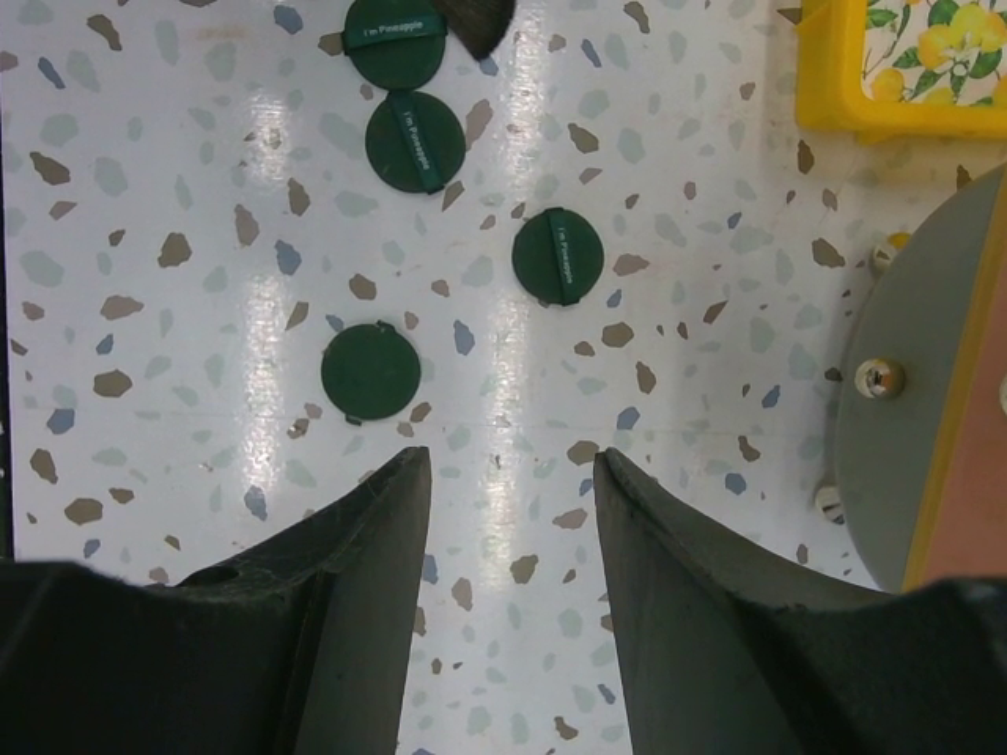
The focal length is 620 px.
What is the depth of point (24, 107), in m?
0.30
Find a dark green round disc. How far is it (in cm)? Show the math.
Position in the image: (368, 362)
Endpoints: (337, 335), (403, 407)
Span in the image = sqrt((403 - 337)^2 + (407 - 335)^2) = 98 px
Physical span: about 5.2 cm
Depth = focal length * physical span / span in the image = 620 * 5.2 / 98 = 32.9 cm
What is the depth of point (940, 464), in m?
0.28
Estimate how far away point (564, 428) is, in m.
0.36
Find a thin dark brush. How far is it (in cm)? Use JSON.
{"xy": [480, 22], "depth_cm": 32.2}
